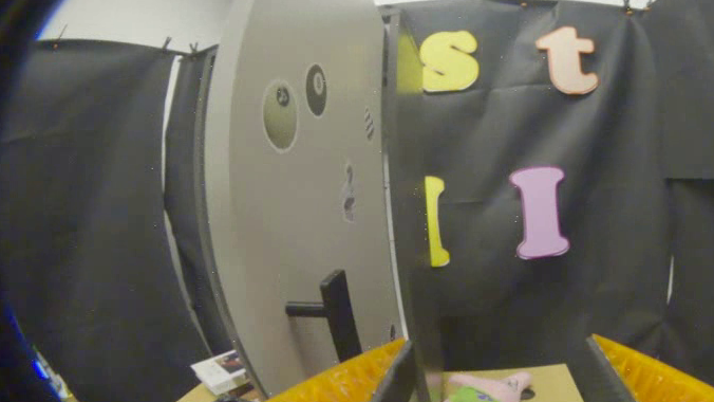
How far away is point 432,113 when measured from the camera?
3.568 ft

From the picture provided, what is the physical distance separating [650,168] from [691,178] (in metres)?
0.167

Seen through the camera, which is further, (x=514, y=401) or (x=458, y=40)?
(x=458, y=40)

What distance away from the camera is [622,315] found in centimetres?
84.4

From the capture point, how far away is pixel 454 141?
3.487ft

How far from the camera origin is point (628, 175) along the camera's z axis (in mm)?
850

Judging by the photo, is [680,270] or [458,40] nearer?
[680,270]

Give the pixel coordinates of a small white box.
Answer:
(222, 371)

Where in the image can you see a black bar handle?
[335,311]

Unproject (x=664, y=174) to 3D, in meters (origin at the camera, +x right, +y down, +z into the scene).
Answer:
(0.979, -0.125, 0.797)

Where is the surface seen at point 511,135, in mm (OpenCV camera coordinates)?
(471, -243, 992)

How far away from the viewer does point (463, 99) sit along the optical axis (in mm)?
1053

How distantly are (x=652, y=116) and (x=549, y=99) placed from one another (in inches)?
14.79

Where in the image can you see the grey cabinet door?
(292,196)

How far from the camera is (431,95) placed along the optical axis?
1.091 m

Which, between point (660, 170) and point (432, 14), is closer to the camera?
point (660, 170)

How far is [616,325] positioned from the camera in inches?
33.53

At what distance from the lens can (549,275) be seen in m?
0.943

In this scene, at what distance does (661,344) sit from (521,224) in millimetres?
771

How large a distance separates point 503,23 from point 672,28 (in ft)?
1.980
